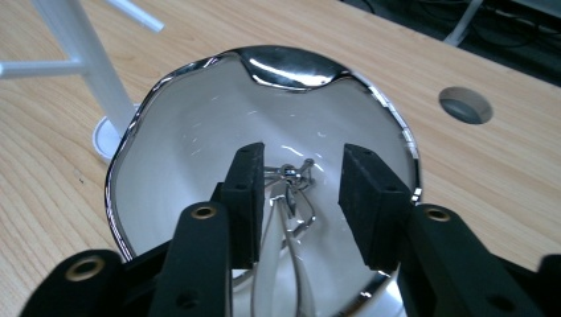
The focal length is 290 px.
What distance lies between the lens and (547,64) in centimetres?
131.3

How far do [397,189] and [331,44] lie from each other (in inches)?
11.04

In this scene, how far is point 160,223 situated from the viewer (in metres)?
0.145

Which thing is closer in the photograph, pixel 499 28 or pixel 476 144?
pixel 476 144

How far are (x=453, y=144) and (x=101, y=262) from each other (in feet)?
0.873

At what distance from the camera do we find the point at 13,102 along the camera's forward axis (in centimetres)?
26.1

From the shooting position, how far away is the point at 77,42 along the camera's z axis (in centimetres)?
15.5

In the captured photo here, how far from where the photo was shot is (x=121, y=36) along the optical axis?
12.54 inches

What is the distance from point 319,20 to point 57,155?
11.85 inches

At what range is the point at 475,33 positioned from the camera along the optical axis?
55.83 inches

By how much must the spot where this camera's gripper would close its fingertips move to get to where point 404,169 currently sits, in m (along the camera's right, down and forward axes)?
(0.042, -0.002, 0.006)

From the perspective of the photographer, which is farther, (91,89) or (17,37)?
(17,37)

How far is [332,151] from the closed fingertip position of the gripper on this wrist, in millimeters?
56

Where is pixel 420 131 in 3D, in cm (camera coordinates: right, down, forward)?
(12.3, -2.4, 25.3)

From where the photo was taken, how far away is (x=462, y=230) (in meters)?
0.064

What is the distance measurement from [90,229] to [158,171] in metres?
0.089

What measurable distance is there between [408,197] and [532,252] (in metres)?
0.196

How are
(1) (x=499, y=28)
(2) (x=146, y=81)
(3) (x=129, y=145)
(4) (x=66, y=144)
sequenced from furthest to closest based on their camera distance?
(1) (x=499, y=28) > (2) (x=146, y=81) > (4) (x=66, y=144) > (3) (x=129, y=145)

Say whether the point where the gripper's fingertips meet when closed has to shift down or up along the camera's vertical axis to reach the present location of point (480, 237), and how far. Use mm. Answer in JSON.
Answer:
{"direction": "down", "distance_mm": 49}

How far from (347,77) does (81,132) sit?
0.233m

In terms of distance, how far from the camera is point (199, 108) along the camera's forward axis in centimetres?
15.4

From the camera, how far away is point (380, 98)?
121mm

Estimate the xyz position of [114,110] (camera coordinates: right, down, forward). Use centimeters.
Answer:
(-11.4, -3.3, 19.7)

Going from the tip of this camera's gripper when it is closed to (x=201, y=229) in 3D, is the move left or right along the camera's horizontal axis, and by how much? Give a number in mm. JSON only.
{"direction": "left", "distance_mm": 27}

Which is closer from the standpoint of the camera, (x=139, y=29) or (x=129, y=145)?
(x=129, y=145)

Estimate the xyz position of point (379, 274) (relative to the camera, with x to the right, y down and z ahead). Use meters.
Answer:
(0.029, 0.034, 0.084)

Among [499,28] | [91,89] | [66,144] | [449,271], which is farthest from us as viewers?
[499,28]
